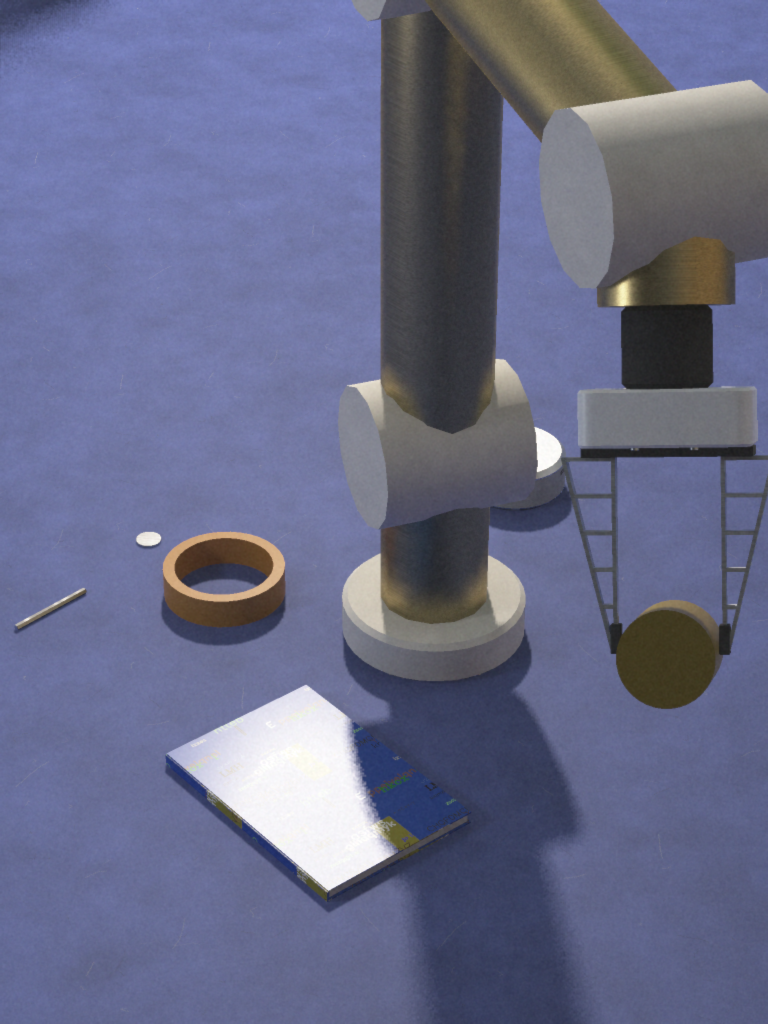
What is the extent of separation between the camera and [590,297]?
230.8 cm

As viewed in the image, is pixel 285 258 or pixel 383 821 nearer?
pixel 383 821

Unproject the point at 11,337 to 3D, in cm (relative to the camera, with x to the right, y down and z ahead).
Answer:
(-33.7, -15.8, 224.3)

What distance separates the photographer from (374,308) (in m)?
2.290

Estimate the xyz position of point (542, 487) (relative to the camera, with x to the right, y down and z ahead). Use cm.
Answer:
(12.8, -2.0, 199.9)

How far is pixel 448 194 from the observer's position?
1629 mm

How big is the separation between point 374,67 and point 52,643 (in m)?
1.094

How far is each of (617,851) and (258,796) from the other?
0.247 meters

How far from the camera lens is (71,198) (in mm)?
2476

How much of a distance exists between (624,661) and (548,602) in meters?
0.478

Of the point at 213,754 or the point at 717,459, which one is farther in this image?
the point at 717,459

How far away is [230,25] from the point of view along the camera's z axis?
2845 mm

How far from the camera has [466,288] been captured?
167.2 cm

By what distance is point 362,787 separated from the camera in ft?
5.595

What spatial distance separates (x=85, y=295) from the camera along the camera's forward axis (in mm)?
2309

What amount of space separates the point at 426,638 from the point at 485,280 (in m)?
0.281

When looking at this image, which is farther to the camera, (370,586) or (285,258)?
(285,258)
